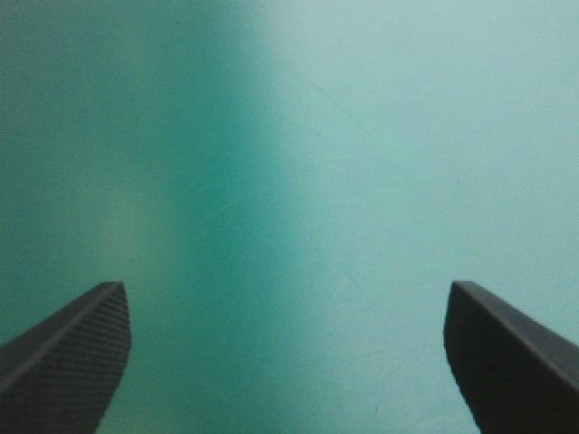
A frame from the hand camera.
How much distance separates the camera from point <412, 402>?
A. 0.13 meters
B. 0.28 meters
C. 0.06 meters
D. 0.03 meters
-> B. 0.28 meters
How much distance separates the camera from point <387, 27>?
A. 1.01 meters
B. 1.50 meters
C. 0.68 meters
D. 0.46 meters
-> D. 0.46 meters
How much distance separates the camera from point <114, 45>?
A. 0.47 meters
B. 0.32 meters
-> A. 0.47 meters
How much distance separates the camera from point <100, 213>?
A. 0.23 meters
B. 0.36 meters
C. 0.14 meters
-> B. 0.36 meters
